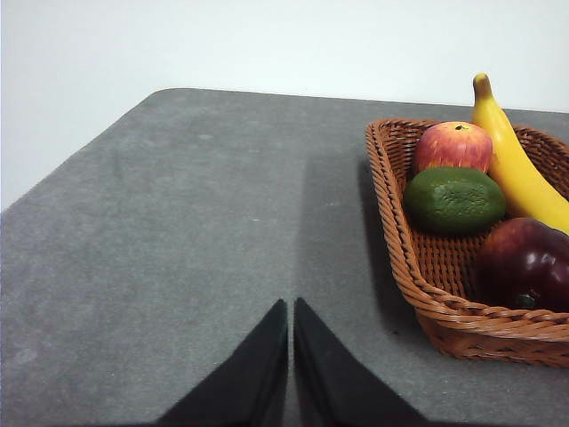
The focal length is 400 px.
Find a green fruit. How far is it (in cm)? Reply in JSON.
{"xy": [447, 200], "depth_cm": 31.9}
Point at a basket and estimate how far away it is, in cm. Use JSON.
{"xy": [433, 266], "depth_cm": 31.3}
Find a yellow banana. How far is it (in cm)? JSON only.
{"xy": [532, 197], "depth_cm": 34.0}
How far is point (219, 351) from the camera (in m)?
0.248
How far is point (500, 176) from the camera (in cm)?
37.7
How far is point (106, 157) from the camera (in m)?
0.462
